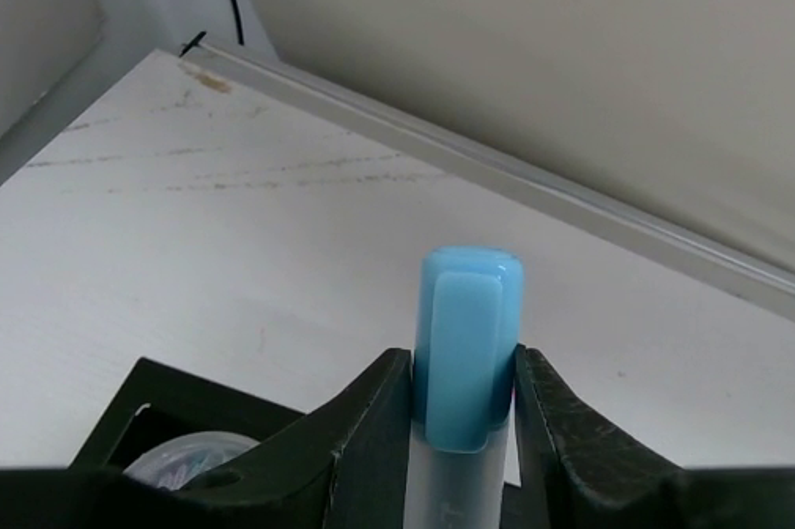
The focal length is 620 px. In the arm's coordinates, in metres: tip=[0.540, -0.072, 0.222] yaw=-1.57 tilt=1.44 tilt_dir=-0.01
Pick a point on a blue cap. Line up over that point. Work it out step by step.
Blue cap: at (468, 331)
Spot straight below the gripper: (461, 359)
Error right in the picture: about 0.000 m
Error up in the picture: about -0.001 m
Picture right, in the arm's axes = (cos(yaw), sin(yaw)) = (cos(-1.57), sin(-1.57)) = (0.001, -1.000)
Picture up, in the arm's axes = (-sin(yaw), cos(yaw)) = (1.000, 0.001)
Move = error right * picture right + error up * picture up = 0.000 * (0.001, -1.000) + (-0.001) * (1.000, 0.001) = (-0.001, 0.000) m
Goal = tip + move = (0.540, -0.072) + (-0.001, 0.000) = (0.539, -0.072) m
Length of the move = sqrt((-0.001)^2 + 0.000^2) = 0.001 m
Lined up to begin with (within 0.02 m)? 0.001 < 0.02, so yes
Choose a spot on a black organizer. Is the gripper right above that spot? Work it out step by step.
Black organizer: at (133, 406)
Spot straight below the gripper: (461, 359)
Error right in the picture: about -0.104 m
Error up in the picture: about 0.010 m (as if seen from straight overhead; perspective puts the point's pixel below the landing spot)
Picture right, in the arm's axes = (cos(yaw), sin(yaw)) = (cos(-1.57), sin(-1.57)) = (0.001, -1.000)
Picture up, in the arm's axes = (-sin(yaw), cos(yaw)) = (1.000, 0.001)
Move = error right * picture right + error up * picture up = -0.104 * (0.001, -1.000) + 0.010 * (1.000, 0.001) = (0.010, 0.104) m
Goal = tip + move = (0.540, -0.072) + (0.010, 0.104) = (0.550, 0.032) m
Length of the move = sqrt(0.010^2 + 0.104^2) = 0.104 m
Lined up (within 0.02 m)? 0.104 >= 0.02, so no
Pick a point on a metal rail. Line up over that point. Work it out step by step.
Metal rail: at (639, 229)
Spot straight below the gripper: (461, 359)
Error right in the picture: about 0.143 m
Error up in the picture: about 0.204 m
Picture right, in the arm's axes = (cos(yaw), sin(yaw)) = (cos(-1.57), sin(-1.57)) = (0.001, -1.000)
Picture up, in the arm's axes = (-sin(yaw), cos(yaw)) = (1.000, 0.001)
Move = error right * picture right + error up * picture up = 0.143 * (0.001, -1.000) + 0.204 * (1.000, 0.001) = (0.204, -0.143) m
Goal = tip + move = (0.540, -0.072) + (0.204, -0.143) = (0.744, -0.215) m
Length of the move = sqrt(0.204^2 + (-0.143)^2) = 0.249 m
Lined up to begin with (within 0.02 m)? 0.249 >= 0.02, so no
